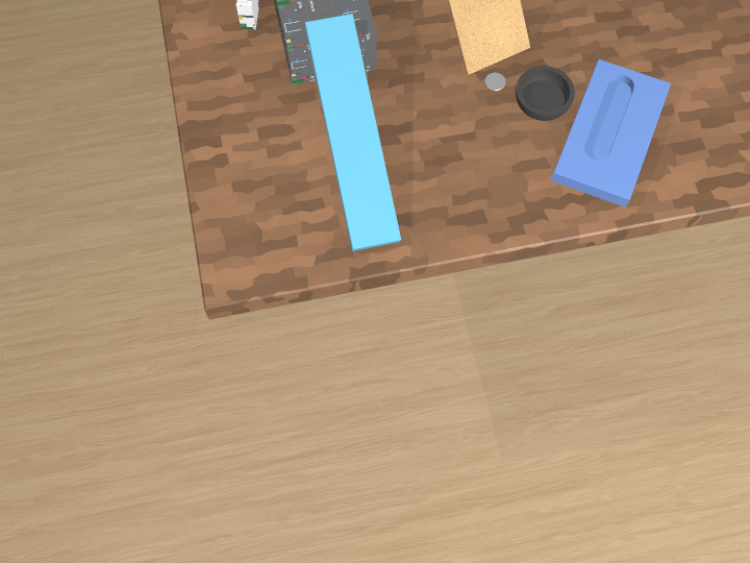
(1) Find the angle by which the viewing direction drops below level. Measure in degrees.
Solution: 67°
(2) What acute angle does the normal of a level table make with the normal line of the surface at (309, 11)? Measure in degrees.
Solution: 0°
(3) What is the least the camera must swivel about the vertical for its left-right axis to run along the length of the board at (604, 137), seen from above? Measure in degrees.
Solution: 67°
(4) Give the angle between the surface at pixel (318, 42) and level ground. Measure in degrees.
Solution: 17°
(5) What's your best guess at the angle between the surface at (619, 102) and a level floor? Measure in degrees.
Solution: 0°
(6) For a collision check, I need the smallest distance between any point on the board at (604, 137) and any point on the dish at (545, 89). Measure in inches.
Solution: 0.3 inches
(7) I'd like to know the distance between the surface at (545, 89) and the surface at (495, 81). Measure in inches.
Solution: 2.0 inches
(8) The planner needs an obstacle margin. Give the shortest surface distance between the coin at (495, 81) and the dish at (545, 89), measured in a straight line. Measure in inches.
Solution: 0.5 inches
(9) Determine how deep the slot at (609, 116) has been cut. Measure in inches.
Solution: 0.4 inches
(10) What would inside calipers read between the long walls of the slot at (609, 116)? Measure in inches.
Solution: 1.0 inches
